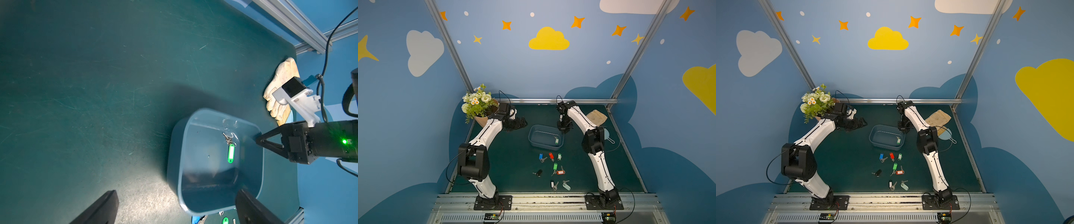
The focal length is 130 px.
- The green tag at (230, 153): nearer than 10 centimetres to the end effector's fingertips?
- nope
